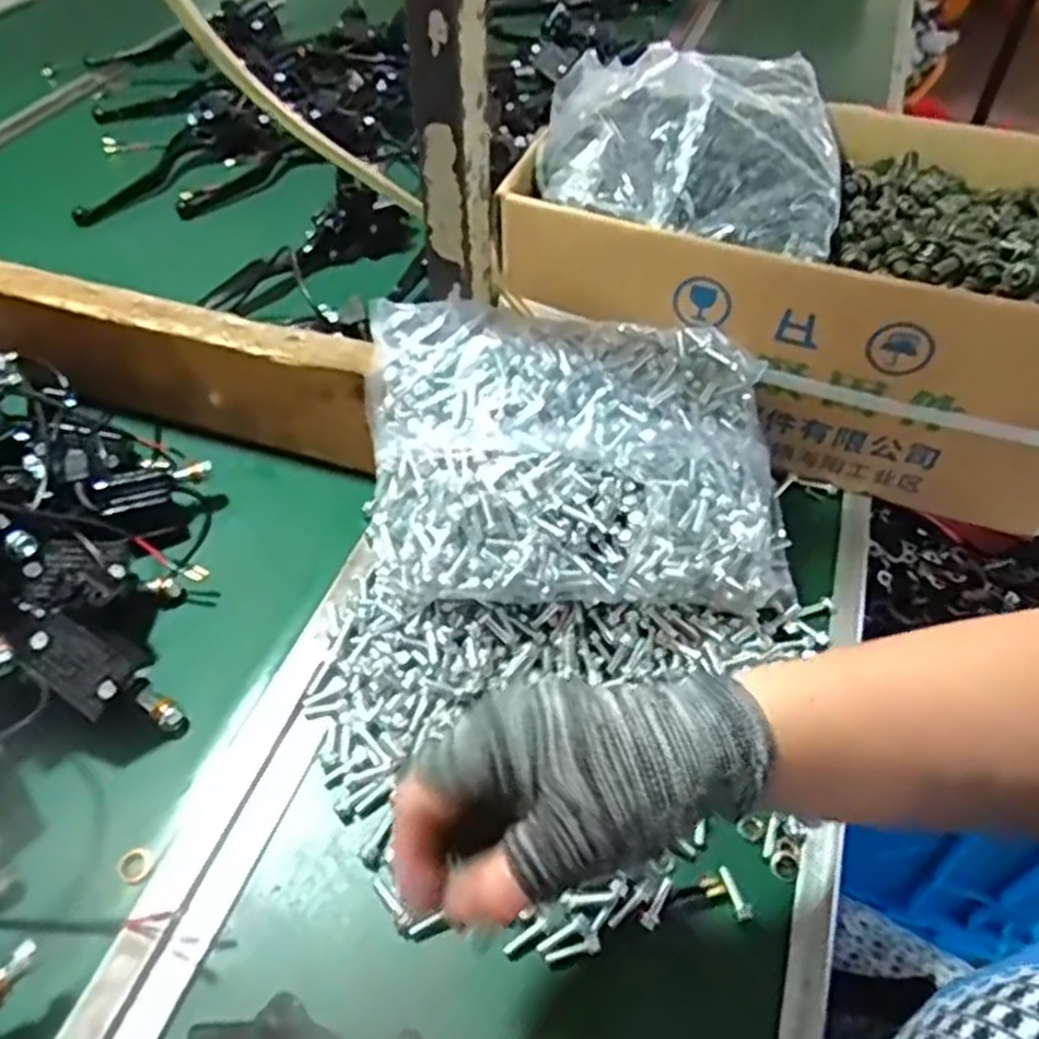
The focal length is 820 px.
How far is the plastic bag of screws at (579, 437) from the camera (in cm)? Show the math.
Edge pixels: (373, 456), (770, 456)
Real size ~ 23.4 cm
Size in pixels = 770 - 373 = 397 px
Distance = focal length * real size / size in pixels = 820 * 23.4 / 397 = 48.3 cm
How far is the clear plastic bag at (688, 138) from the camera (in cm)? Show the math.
Edge pixels: (550, 103), (839, 164)
Real size ~ 19.1 cm
Size in pixels = sqrt((839 - 550)**2 + (164 - 103)**2) = 295 px
Distance = focal length * real size / size in pixels = 820 * 19.1 / 295 = 53.1 cm
